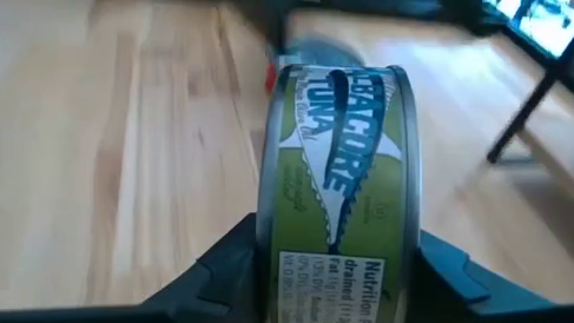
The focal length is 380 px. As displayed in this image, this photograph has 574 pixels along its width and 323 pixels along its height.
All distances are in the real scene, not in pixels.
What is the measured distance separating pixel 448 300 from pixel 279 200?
0.121ft

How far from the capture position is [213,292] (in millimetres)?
63

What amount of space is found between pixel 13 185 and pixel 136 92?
0.369 feet

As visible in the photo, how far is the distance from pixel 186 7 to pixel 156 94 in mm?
165

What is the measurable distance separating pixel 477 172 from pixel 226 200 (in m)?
0.210

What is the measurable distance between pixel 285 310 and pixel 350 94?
51 mm

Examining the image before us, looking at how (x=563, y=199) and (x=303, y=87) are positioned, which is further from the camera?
(x=563, y=199)

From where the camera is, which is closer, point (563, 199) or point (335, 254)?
point (335, 254)

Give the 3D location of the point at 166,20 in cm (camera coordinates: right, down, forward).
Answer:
(-12.2, -14.3, 39.1)

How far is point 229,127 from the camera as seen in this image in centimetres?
29.2

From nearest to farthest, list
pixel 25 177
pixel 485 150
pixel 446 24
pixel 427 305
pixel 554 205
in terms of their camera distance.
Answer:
pixel 427 305 < pixel 25 177 < pixel 554 205 < pixel 485 150 < pixel 446 24

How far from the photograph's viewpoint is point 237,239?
0.087 metres

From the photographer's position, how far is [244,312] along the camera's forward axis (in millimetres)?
70

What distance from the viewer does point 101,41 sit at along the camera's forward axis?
0.340 metres

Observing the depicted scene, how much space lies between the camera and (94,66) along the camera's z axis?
31.3 centimetres

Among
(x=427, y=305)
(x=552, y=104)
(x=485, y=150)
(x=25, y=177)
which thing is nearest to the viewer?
(x=427, y=305)

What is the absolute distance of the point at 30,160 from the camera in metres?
0.233

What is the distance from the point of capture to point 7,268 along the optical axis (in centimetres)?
18.6

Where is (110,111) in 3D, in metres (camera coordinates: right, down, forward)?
(-0.128, -0.036, 0.279)

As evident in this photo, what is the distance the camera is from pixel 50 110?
26.8 centimetres

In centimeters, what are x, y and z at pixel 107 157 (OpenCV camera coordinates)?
(-11.5, -0.3, 24.7)

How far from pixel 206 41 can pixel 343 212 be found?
13.20 inches

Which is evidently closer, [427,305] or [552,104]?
[427,305]
